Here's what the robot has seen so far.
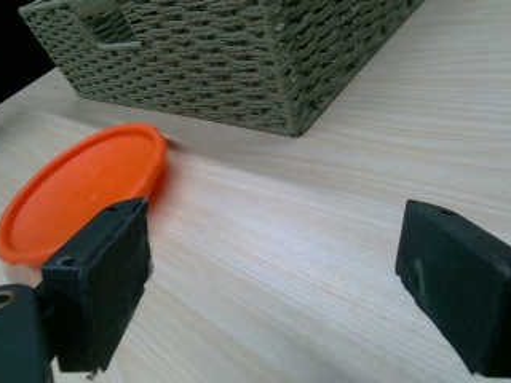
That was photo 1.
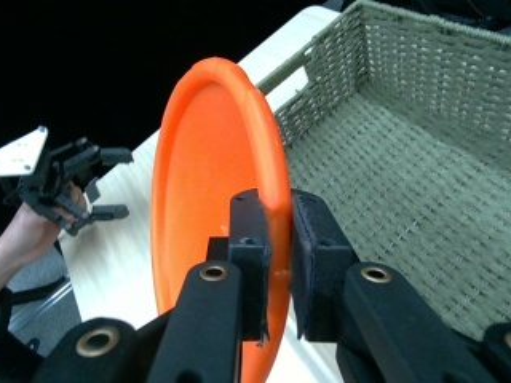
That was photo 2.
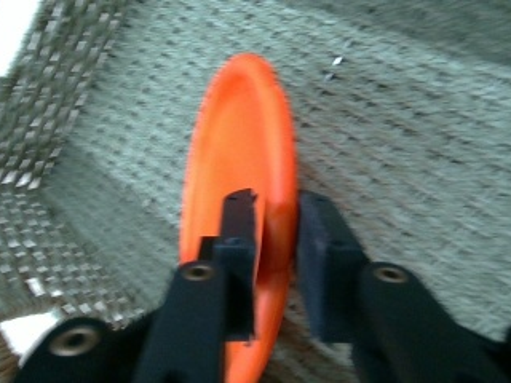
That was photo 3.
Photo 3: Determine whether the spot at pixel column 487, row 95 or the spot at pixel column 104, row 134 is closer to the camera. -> The spot at pixel column 487, row 95
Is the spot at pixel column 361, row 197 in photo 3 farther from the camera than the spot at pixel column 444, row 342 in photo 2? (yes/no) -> Yes
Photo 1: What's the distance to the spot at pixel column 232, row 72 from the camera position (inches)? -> 9.8 inches
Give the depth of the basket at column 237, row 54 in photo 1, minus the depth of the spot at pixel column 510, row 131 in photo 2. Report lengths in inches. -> -4.4 inches
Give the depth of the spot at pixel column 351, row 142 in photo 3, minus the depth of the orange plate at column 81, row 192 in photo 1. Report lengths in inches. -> -3.6 inches
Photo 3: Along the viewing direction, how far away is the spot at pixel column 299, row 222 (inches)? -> 3.8 inches
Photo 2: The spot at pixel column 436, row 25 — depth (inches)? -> 13.1 inches
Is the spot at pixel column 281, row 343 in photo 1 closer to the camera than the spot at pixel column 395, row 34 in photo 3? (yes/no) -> Yes
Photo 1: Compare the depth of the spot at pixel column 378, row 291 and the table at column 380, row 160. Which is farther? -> The table at column 380, row 160
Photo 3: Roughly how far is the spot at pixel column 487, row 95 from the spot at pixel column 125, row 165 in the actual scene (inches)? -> 9.2 inches
